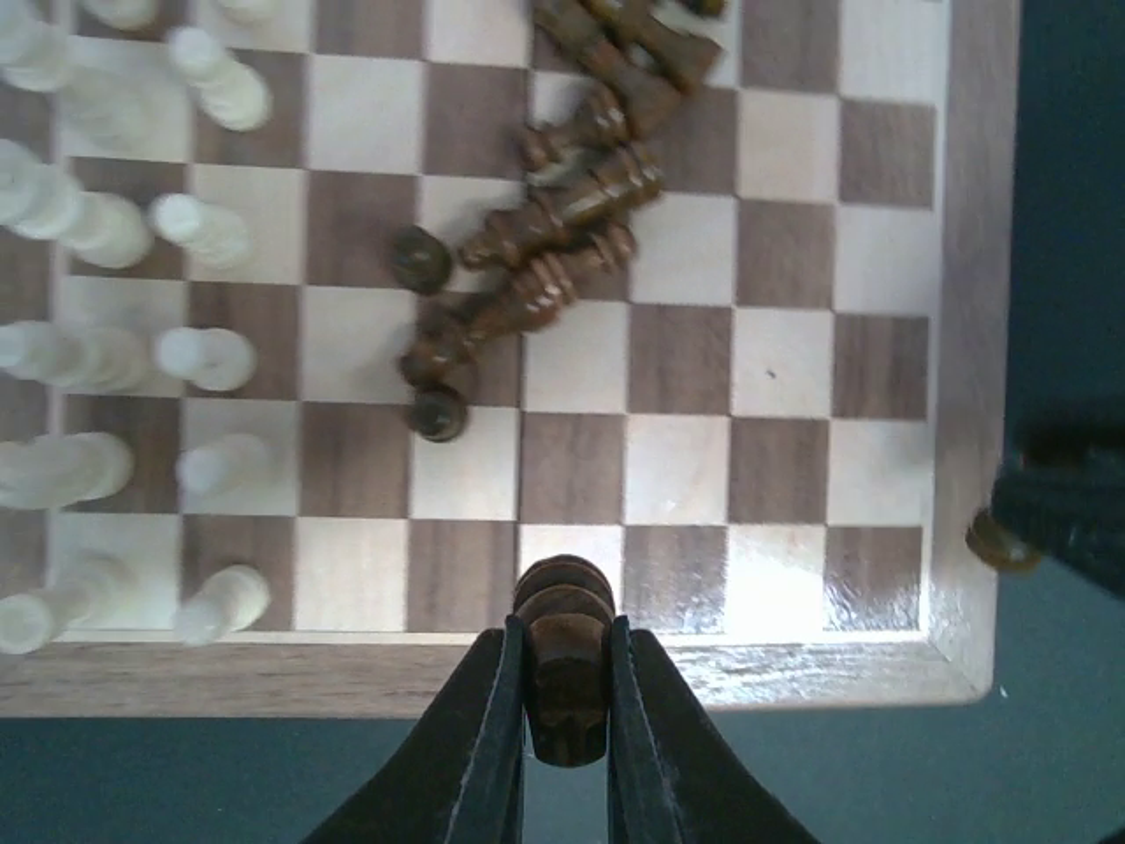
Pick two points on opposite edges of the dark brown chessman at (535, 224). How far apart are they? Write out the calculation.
Physical size ~ 5.5 cm
Edge pixels: (461, 261), (657, 165)
Apparent size = sqrt((657 - 461)**2 + (261 - 165)**2) = 218 px
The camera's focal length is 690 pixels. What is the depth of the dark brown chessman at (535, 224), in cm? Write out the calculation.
Depth = focal length * physical size / apparent size = 690 * 5.5 / 218 = 17.4 cm
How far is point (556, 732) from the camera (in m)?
0.065
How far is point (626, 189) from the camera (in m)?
0.173
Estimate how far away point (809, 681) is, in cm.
19.8
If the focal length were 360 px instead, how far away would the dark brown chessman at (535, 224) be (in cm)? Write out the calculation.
Depth = focal length * physical size / apparent size = 360 * 5.5 / 218 = 9.1 cm
